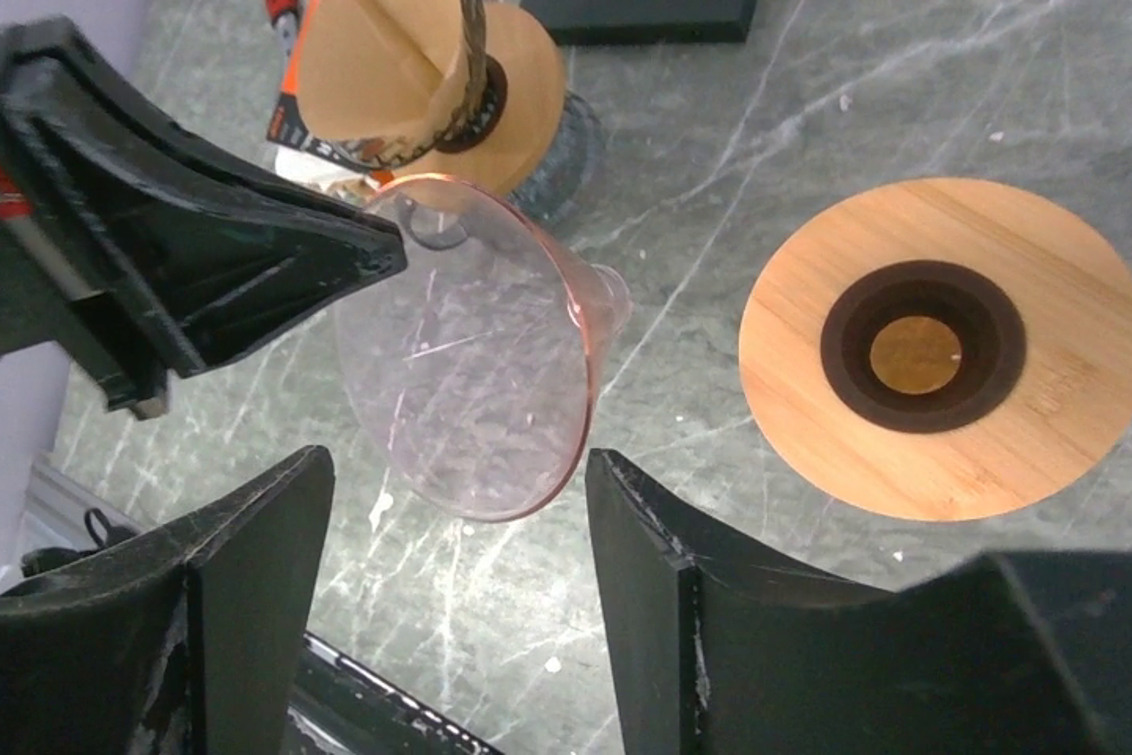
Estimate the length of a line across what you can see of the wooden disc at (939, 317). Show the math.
Real size ~ 11.8 cm
Opposite edges: (939, 178), (939, 519)
Size in pixels = 519 - 178 = 341 px
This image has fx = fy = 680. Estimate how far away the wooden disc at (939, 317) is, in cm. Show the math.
Depth = focal length * real size / size in pixels = 680 * 11.8 / 341 = 23.5 cm
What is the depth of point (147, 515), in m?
0.701
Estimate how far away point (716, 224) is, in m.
0.418
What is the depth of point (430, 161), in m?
0.403
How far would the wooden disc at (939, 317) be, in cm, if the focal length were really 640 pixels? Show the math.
Depth = focal length * real size / size in pixels = 640 * 11.8 / 341 = 22.1 cm
